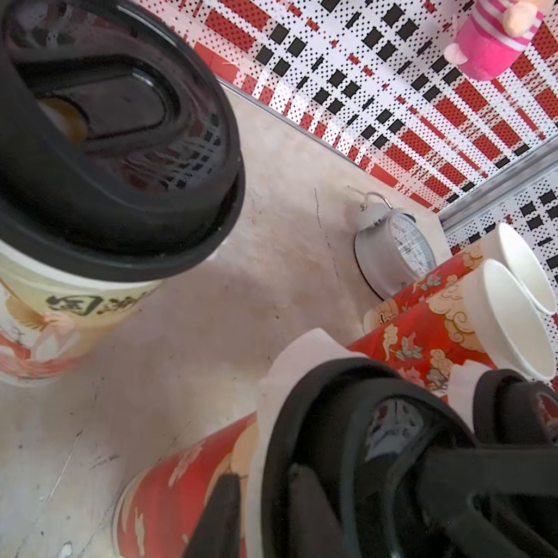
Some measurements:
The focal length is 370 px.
Would it be incorrect to say the red cup located at 170,501 sits farther from the lens than the black lid located at 385,427? no
Moving the red cup located at 170,501 only sideways to close the gap with the black lid located at 385,427, does it go right or left? right
When rendering a z-buffer whose values increase with distance from the camera, which has the larger value, the black lid located at 385,427 or the red cup located at 170,501? the red cup
If sunlight bounced off a mirror at the black lid located at 385,427 and landed on the red cup located at 170,501, which way in the frame would the reflected light travel, left or right? left
